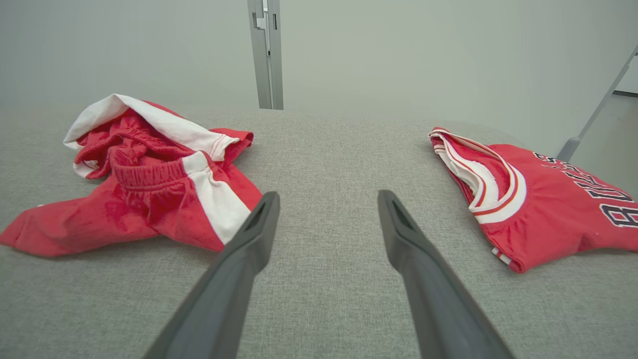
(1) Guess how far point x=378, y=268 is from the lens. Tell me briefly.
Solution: Around 7.7 inches.
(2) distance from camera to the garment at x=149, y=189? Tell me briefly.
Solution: Somewhere near 6.9 inches.
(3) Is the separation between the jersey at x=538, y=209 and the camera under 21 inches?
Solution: Yes.
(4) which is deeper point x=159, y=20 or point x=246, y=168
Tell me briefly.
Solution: I think point x=159, y=20.
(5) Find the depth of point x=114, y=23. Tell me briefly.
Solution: The camera is 25.5 inches from point x=114, y=23.
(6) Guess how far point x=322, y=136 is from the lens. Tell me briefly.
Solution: Close to 14.1 inches.
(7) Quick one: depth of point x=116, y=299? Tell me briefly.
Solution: Close to 6.6 inches.
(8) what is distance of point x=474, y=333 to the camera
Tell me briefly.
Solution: Maybe 2.1 inches.
